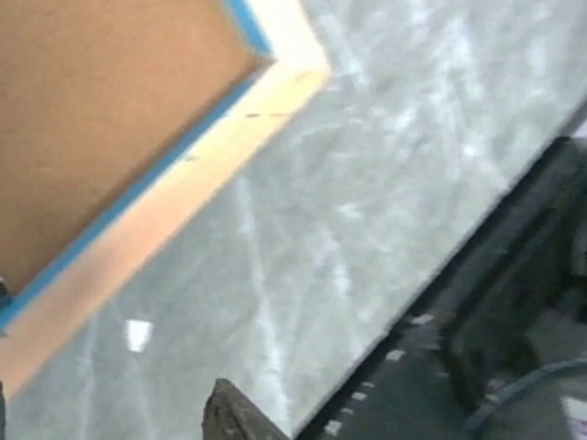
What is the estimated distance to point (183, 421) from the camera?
0.758 feet

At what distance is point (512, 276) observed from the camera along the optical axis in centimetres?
32.2

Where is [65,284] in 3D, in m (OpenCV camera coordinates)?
(-0.061, 0.017, 0.198)

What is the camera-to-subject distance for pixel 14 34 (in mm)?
188

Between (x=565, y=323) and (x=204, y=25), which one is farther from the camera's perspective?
(x=565, y=323)

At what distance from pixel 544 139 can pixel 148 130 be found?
0.194 meters

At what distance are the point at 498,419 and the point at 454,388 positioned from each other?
0.028 metres

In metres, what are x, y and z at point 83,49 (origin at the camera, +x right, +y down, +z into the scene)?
(-0.056, -0.046, 0.201)

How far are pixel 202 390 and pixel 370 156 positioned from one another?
102 millimetres

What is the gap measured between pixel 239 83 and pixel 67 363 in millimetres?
99

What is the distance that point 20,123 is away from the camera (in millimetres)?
190

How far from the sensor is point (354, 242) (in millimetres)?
276

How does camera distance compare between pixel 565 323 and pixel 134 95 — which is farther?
pixel 565 323

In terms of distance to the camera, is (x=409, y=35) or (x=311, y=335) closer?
(x=311, y=335)

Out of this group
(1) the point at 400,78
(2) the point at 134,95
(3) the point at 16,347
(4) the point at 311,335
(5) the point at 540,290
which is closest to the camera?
(3) the point at 16,347

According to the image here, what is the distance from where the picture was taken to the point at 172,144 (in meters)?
0.223

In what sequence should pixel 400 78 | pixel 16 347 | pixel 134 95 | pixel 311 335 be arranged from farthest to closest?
pixel 400 78, pixel 311 335, pixel 134 95, pixel 16 347

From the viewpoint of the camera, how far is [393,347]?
0.967 feet

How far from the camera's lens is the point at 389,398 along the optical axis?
0.292m

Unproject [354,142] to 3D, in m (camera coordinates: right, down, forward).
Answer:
(0.019, -0.026, 0.273)

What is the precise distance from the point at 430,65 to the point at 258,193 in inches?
3.54

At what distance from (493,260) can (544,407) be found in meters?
0.077

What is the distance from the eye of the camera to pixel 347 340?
0.278 meters
